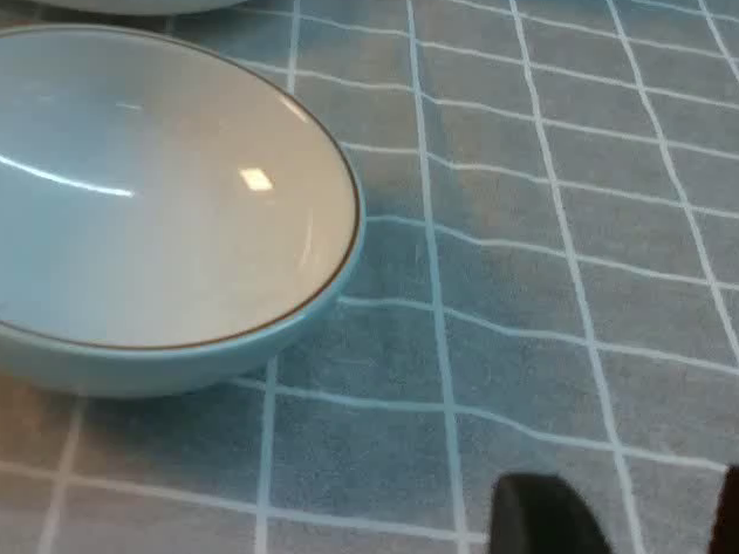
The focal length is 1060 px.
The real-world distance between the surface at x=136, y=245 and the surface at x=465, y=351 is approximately 101 millimeters.
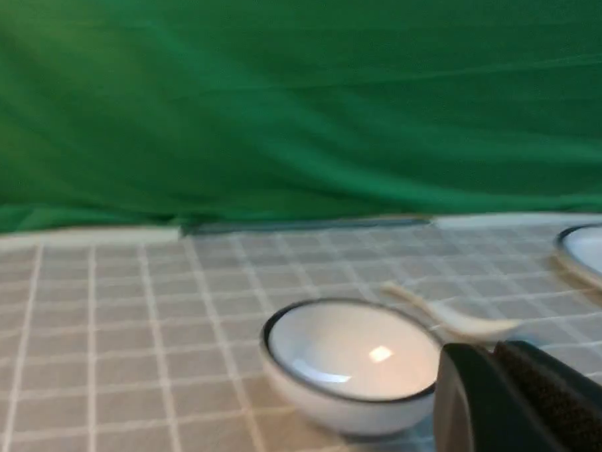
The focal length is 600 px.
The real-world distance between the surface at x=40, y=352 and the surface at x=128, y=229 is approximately 226 millimeters.
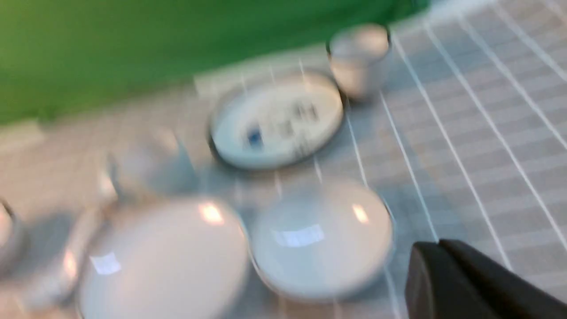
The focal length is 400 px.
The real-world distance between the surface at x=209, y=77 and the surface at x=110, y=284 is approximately 364 millimeters.
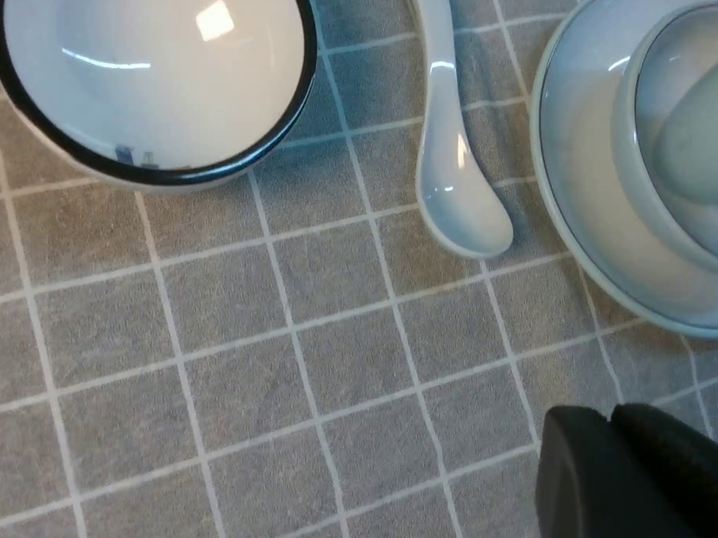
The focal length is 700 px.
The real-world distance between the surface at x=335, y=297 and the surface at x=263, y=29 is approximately 115 millimeters.
